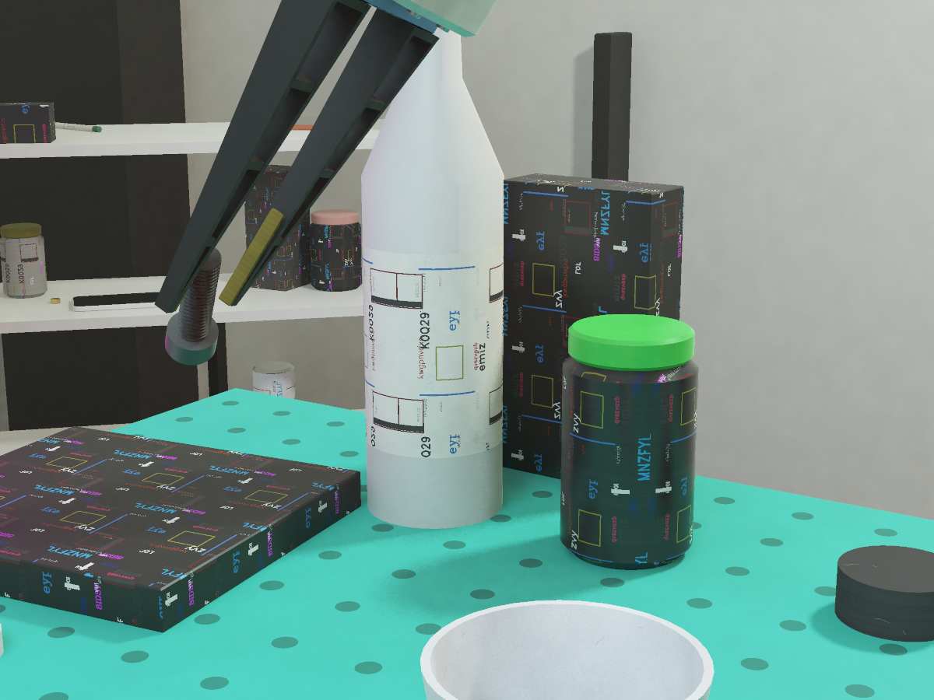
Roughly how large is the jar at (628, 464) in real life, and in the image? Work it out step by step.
Real span: about 12.9 cm
Edges: (627, 569), (631, 314)
Span in pixels = sqrt((631 - 627)^2 + (569 - 314)^2) = 255 px
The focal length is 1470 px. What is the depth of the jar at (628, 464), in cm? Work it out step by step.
Depth = focal length * real span / span in pixels = 1470 * 12.9 / 255 = 74.4 cm
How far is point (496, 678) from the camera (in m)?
0.491
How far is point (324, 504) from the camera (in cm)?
78.7
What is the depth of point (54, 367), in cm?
328.4
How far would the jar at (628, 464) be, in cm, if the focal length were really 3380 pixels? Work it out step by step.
Depth = focal length * real span / span in pixels = 3380 * 12.9 / 255 = 171.0 cm
